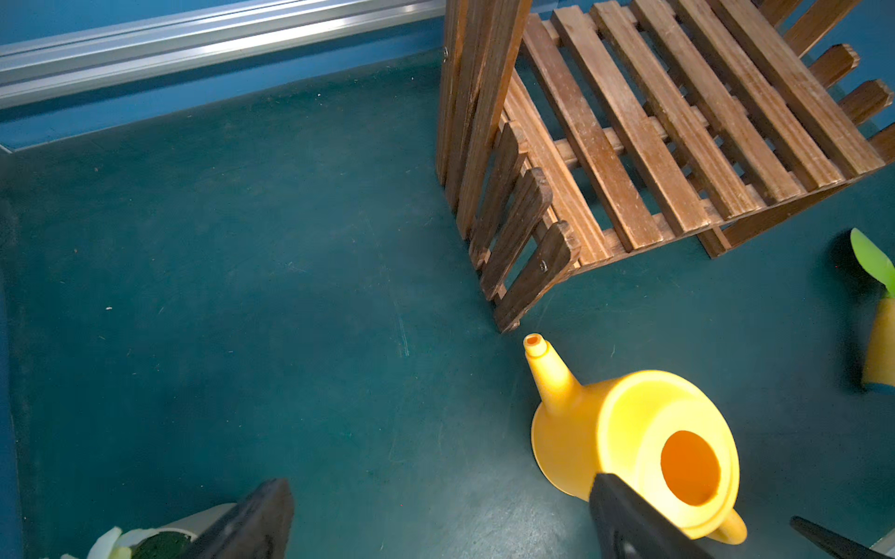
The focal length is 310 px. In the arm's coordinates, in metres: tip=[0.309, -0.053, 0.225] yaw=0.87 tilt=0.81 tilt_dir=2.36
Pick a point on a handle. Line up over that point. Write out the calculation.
Handle: at (732, 530)
Spot straight below the gripper: (424, 430)
Offset right in the picture ≈ 0.220 m
Offset up in the picture ≈ -0.059 m
Picture right, in the arm's axes = (cos(yaw), sin(yaw)) = (cos(0.87), sin(0.87)) = (0.645, 0.764)
Picture up, in the arm's axes = (-sin(yaw), cos(yaw)) = (-0.764, 0.645)
Move = offset right × picture right + offset up × picture up = 0.220 × (0.645, 0.764) + (-0.059) × (-0.764, 0.645) = (0.187, 0.130) m
Target = tip + move = (0.309, -0.053) + (0.187, 0.130) = (0.496, 0.077) m
Distance to move = √(0.187² + 0.130²) = 0.228 m
Lined up already (within 0.02 m)? 0.228 ≥ 0.02, so no
